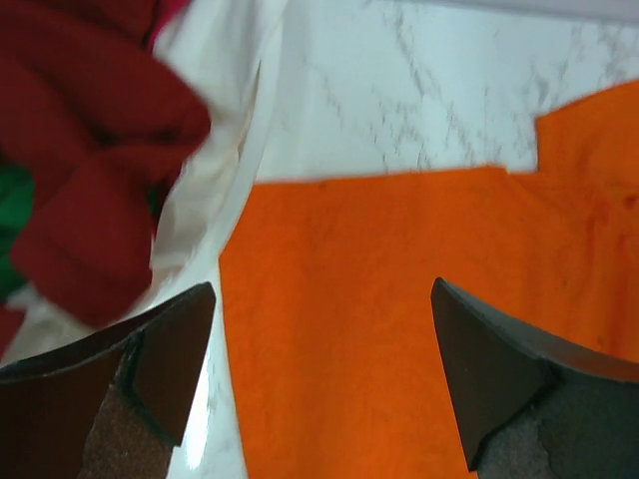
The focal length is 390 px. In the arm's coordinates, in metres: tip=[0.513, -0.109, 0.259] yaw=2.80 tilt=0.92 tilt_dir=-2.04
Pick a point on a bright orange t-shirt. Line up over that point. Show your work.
Bright orange t-shirt: at (331, 263)
Where the gripper would land: (285, 267)
Offset right in the picture ≈ 0.048 m
Offset up in the picture ≈ 0.003 m
Picture right, in the arm's axes = (cos(yaw), sin(yaw)) = (cos(2.80), sin(2.80)) = (-0.942, 0.335)
Picture up, in the arm's axes = (-sin(yaw), cos(yaw)) = (-0.335, -0.942)
Move = offset right × picture right + offset up × picture up = 0.048 × (-0.942, 0.335) + 0.003 × (-0.335, -0.942) = (-0.046, 0.013) m
Goal = tip + move = (0.513, -0.109) + (-0.046, 0.013) = (0.467, -0.096) m
Length of the move = √((-0.046)² + 0.013²) = 0.048 m
Already lined up (within 0.02 m)? 0.048 ≥ 0.02, so no
